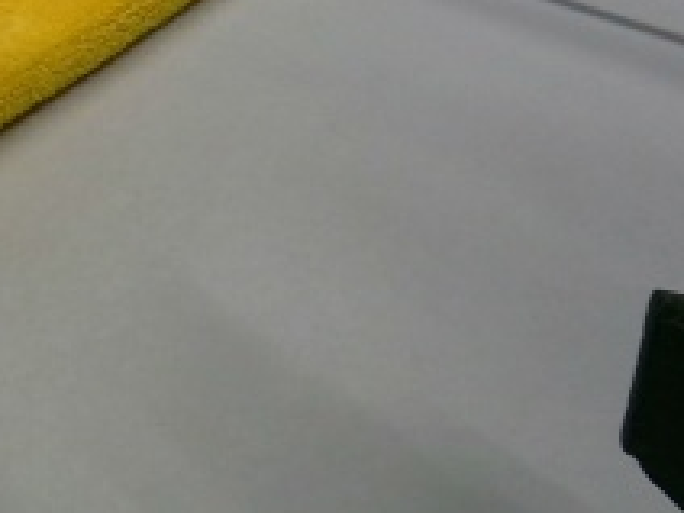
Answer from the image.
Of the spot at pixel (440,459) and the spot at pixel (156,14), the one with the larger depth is the spot at pixel (156,14).
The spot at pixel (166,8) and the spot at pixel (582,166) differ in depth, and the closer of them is the spot at pixel (582,166).
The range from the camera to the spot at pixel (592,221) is 16.8 centimetres.
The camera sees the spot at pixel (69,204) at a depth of 17.7 centimetres.
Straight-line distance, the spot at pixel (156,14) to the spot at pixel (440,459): 15.5 centimetres.
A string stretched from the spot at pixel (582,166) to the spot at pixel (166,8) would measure 12.8 centimetres.
